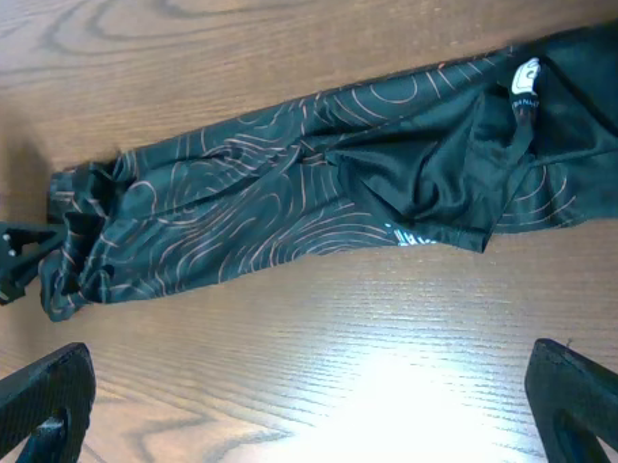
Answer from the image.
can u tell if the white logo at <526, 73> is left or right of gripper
right
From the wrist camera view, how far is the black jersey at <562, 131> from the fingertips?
10.0 inches
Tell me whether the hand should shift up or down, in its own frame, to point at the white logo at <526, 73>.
up
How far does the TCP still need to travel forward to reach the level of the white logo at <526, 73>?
8.8 inches
